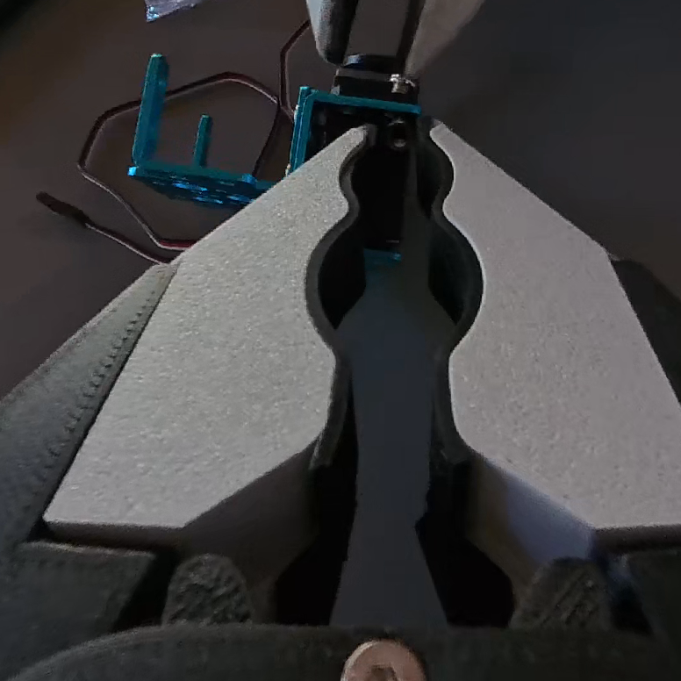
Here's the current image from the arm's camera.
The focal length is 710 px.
Question: Now find how far the point at (618, 10) is from the point at (455, 444). [m] Round it.
Answer: Approx. 0.21 metres

Question: Now find how far the point at (319, 102) is from the point at (53, 121). [m] Round it.
Answer: Approx. 0.12 metres

Question: Now find how far the point at (290, 385) is from the point at (656, 223). [m] Round it.
Answer: Approx. 0.15 metres

Question: Where along the depth axis is the point at (581, 132), counting from the camera? [m] Round it.
Answer: Approx. 0.20 metres

Question: Relative to the point at (455, 444), how far back does the point at (656, 223) sit? [m] Round it.
Answer: Approx. 0.11 metres

Question: I want the one farther from the camera, the point at (319, 102) or the point at (53, 121).
Answer: The point at (53, 121)

Question: what is distance of the point at (290, 385) to the camera
[m] Round it.
Answer: Approx. 0.08 metres

